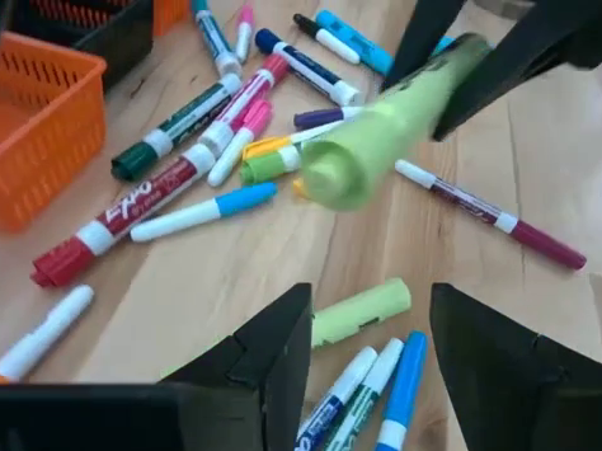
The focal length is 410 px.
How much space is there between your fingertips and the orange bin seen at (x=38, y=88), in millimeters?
Distance is 284 mm.
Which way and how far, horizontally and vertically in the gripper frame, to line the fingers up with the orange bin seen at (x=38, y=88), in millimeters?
To center the orange bin seen at (x=38, y=88) on the tool axis, the gripper moves 207 mm left and 53 mm up.
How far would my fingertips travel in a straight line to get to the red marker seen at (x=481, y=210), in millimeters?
184 mm from the fingertips.
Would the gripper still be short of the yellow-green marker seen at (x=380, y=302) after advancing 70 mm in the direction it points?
yes
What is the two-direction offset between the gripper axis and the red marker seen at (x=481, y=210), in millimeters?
The sideways and vertical offset from the gripper's axis to the red marker seen at (x=481, y=210) is 84 mm right and 23 mm down.
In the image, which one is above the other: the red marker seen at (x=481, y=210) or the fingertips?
In the image, the red marker seen at (x=481, y=210) is above the fingertips.
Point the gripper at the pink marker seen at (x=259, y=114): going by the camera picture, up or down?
Camera frame says up.
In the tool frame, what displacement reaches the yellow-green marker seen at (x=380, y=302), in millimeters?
It's 12 mm right, 51 mm down and 90 mm forward.
